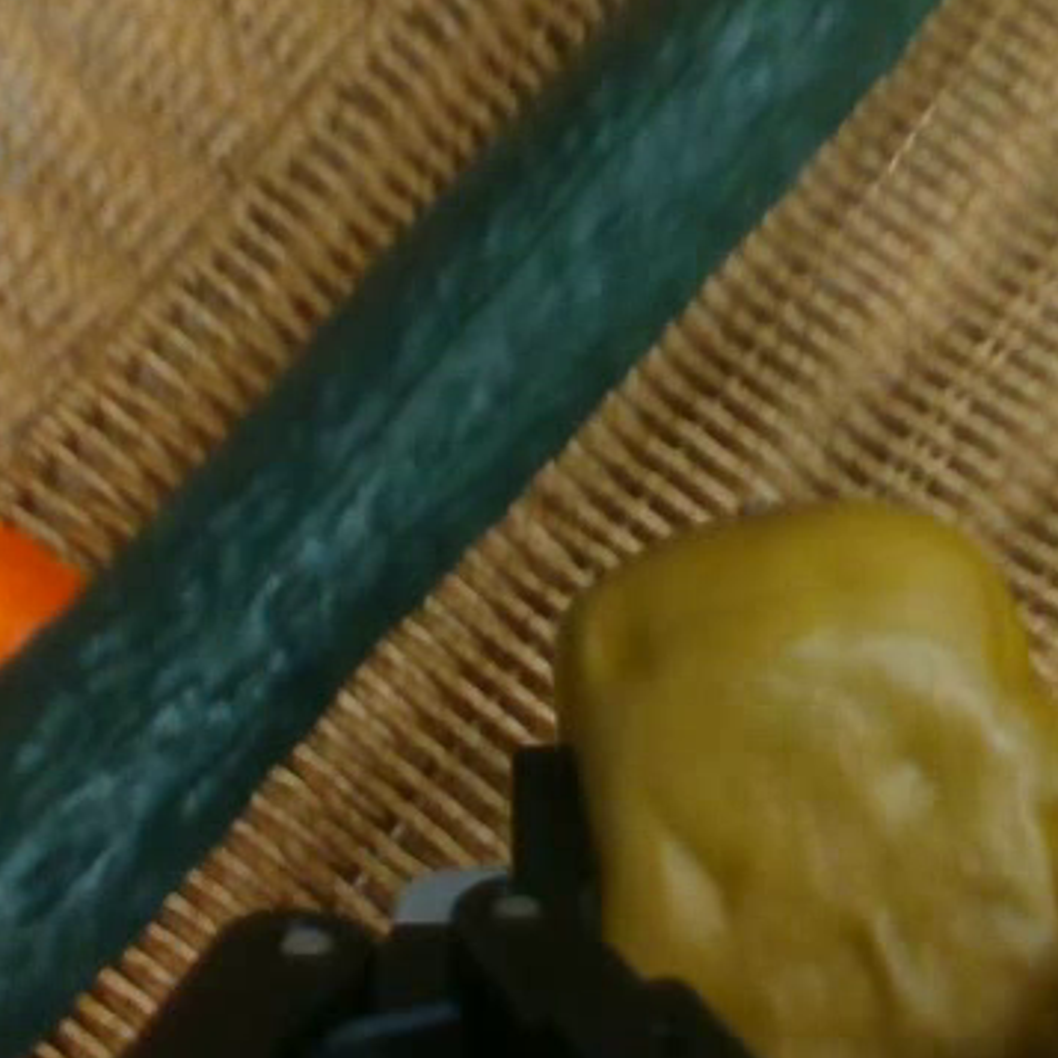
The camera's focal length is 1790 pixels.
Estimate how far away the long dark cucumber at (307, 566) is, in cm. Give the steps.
True size ≈ 3.3 cm
Edge pixels: (203, 466), (380, 637)
Size in pixels = √((380 − 203)² + (637 − 466)²) = 246 px
Depth = focal length × true size ÷ size in pixels = 1790 × 3.3 ÷ 246 = 24.0 cm
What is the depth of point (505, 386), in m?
0.244
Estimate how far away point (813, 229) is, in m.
0.298
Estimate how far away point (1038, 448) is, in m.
0.289
